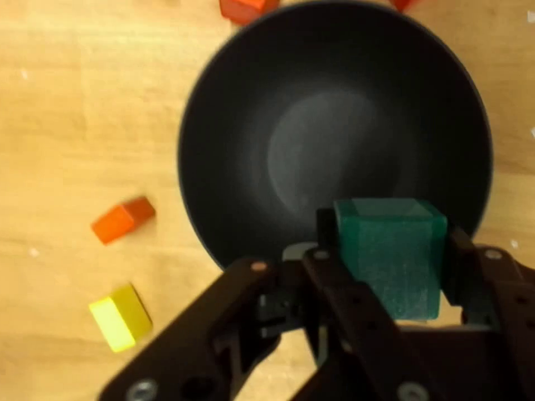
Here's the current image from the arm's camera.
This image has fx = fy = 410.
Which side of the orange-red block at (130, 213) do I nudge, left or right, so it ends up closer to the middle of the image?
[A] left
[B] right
A
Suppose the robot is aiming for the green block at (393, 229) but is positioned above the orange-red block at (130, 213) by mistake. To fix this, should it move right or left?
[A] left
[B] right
B
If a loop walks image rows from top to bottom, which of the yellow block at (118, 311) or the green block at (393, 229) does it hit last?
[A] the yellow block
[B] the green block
A
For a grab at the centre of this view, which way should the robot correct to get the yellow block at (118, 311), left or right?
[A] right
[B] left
B
